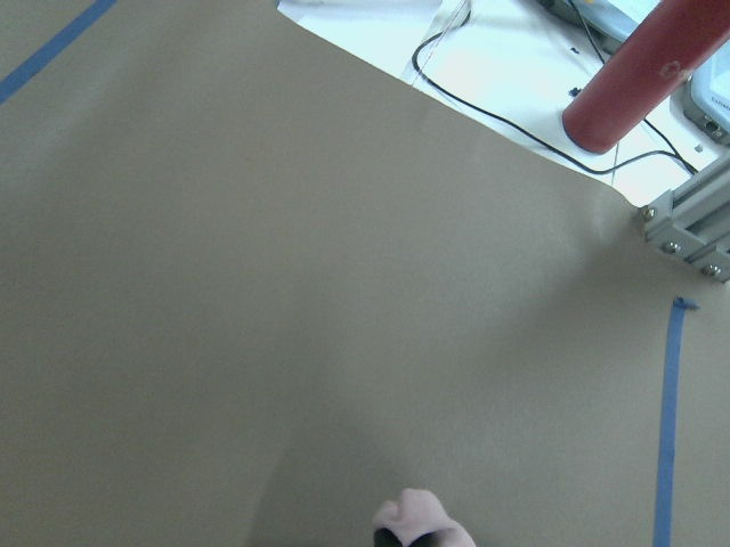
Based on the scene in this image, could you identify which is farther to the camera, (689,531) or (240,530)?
(689,531)

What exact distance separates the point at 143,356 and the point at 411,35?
44.0 centimetres

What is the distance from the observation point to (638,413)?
0.298 meters

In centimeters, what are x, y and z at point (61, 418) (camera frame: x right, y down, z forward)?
(-12.2, 5.7, 21.2)

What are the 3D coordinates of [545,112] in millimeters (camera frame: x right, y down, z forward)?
(190, -174, 560)

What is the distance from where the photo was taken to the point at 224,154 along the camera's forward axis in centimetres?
29.2

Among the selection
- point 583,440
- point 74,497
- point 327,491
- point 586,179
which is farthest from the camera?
point 586,179

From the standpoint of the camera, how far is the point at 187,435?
22.3 cm

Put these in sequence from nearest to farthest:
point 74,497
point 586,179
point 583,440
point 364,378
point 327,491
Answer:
1. point 74,497
2. point 327,491
3. point 364,378
4. point 583,440
5. point 586,179

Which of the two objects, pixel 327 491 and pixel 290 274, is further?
pixel 290 274

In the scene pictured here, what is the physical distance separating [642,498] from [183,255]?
0.870 feet

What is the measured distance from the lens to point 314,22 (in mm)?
506

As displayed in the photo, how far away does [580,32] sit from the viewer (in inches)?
25.58

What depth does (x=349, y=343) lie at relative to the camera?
0.264 m

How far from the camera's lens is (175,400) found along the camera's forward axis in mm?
228

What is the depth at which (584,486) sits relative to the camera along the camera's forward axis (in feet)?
0.879

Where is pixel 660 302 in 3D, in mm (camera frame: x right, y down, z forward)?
(190, 17, 341)

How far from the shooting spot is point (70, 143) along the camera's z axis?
0.877 ft

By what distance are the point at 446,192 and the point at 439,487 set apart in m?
0.172

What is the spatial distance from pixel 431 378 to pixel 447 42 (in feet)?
1.385

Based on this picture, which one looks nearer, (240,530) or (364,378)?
(240,530)

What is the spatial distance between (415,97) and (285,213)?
0.136 m

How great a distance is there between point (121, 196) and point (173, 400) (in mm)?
107
